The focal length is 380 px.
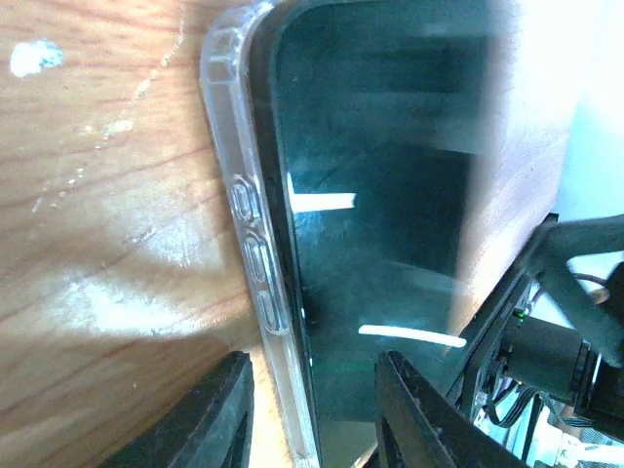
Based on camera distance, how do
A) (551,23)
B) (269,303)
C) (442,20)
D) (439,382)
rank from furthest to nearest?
(551,23)
(439,382)
(442,20)
(269,303)

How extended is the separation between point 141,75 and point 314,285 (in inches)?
2.41

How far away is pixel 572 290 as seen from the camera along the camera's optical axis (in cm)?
13.2

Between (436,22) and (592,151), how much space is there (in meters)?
0.532

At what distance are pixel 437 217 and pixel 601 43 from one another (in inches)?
19.94

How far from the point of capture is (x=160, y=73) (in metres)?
0.065

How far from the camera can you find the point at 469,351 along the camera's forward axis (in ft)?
0.976

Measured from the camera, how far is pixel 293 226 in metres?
0.087

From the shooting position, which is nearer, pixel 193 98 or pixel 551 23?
pixel 193 98

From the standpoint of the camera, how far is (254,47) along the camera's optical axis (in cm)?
7.1

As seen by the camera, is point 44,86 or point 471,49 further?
point 471,49

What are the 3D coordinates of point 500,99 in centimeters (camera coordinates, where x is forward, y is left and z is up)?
(22.8, -11.6, 8.2)

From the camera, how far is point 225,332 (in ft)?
0.295

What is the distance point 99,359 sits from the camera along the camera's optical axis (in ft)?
0.220

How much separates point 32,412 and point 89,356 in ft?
0.036

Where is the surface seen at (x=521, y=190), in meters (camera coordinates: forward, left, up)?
(0.339, -0.190, 0.040)

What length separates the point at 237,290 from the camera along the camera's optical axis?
0.090 meters

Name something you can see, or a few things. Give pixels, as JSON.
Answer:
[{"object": "clear case", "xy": [255, 253]}, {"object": "transparent case", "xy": [244, 224]}, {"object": "phone", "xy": [390, 195]}]
